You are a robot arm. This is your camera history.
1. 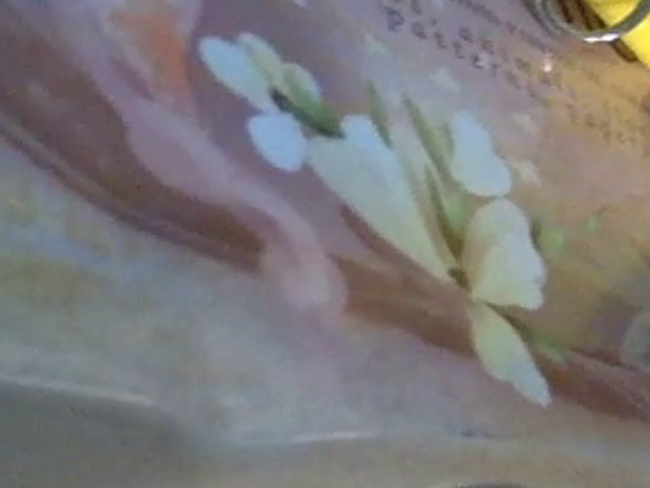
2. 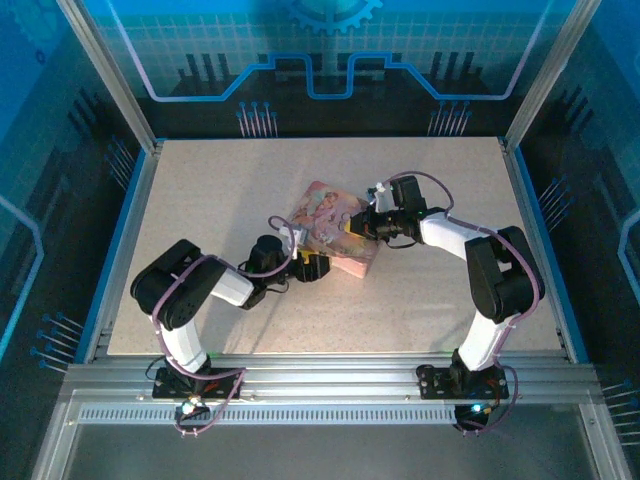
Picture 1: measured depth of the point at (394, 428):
2 inches
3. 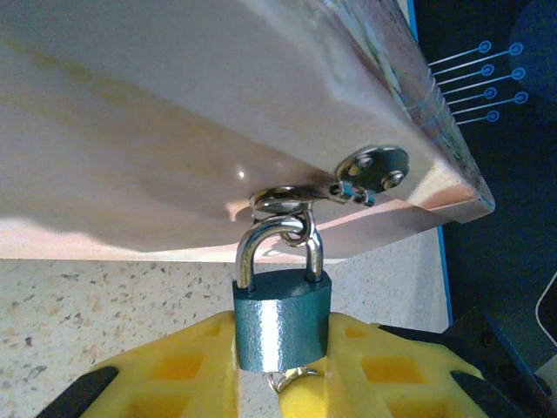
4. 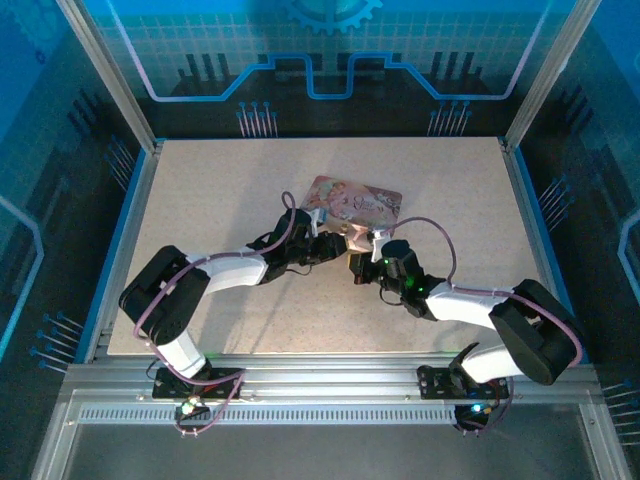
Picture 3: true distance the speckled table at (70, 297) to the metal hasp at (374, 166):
5 inches
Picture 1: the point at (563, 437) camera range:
3 inches
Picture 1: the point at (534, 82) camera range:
4 inches
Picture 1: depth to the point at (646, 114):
5 inches
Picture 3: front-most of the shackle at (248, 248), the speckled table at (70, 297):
The shackle
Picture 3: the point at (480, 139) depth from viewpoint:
22 inches
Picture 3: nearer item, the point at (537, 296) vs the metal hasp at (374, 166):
The metal hasp at (374, 166)
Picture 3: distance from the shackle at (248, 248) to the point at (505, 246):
24 inches
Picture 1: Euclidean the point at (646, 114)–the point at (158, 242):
4 inches
